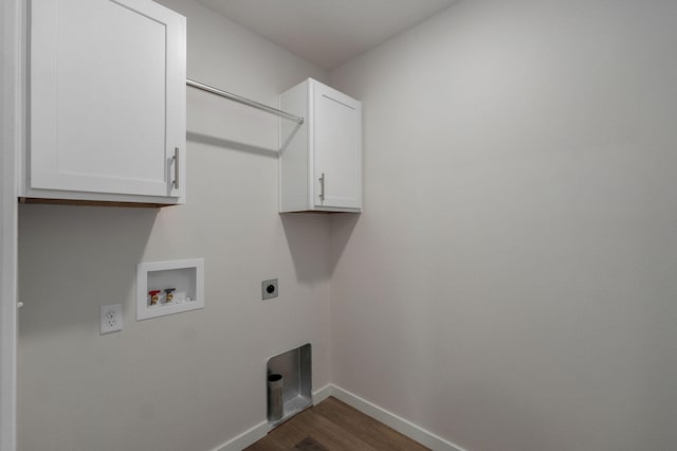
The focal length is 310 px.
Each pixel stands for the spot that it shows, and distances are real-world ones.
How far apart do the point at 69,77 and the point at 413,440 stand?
7.93 ft

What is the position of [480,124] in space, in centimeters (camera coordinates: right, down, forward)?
(76, -54, 163)

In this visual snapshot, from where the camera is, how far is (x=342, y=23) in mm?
1857

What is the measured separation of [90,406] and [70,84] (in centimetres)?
128

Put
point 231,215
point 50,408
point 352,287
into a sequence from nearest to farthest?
point 50,408 < point 231,215 < point 352,287

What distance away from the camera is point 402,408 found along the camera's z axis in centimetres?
196

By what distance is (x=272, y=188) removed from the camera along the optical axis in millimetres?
2000

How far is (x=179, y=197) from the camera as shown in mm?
1268

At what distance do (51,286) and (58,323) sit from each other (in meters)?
0.15

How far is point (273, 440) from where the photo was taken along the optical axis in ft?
6.14

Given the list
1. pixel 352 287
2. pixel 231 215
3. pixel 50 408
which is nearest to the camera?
pixel 50 408

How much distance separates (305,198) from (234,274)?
2.01 feet

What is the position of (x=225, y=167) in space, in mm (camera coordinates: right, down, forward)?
(-650, -333, 1765)

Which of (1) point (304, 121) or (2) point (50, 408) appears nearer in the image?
(2) point (50, 408)

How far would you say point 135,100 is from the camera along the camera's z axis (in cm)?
116

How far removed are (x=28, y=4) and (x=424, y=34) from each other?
1.80 meters

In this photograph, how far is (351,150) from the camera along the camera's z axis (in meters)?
2.10

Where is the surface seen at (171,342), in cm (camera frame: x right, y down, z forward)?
(-84, 59, 154)

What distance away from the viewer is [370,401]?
213 centimetres

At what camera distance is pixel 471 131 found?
5.45 ft

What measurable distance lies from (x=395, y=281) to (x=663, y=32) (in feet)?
5.34

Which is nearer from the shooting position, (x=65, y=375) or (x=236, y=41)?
(x=65, y=375)

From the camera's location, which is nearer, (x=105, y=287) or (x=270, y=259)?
(x=105, y=287)
